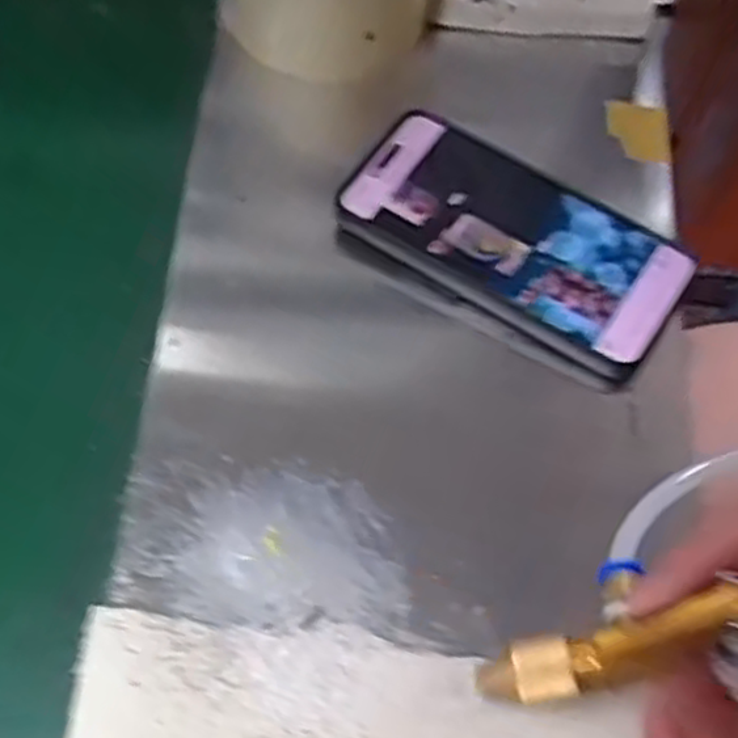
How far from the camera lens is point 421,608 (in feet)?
1.137

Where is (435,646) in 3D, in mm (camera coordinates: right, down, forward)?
(27, 113, 338)

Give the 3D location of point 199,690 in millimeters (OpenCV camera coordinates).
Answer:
(-64, 121, 310)

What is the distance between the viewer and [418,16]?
0.500 meters

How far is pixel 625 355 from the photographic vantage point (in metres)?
0.403

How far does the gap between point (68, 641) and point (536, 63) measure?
40.3cm

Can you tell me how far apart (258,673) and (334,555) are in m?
0.062

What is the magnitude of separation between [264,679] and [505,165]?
10.61 inches

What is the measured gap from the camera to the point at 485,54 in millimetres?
543

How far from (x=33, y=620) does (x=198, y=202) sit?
18.11 inches

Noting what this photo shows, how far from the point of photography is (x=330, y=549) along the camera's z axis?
35.8 cm

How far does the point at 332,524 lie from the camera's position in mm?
364

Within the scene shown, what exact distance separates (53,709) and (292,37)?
0.346m

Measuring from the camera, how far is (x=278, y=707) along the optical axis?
0.309m

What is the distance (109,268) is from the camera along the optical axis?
455mm

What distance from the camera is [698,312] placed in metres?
1.220

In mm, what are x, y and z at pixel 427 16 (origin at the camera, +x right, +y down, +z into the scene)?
(28, -172, 509)
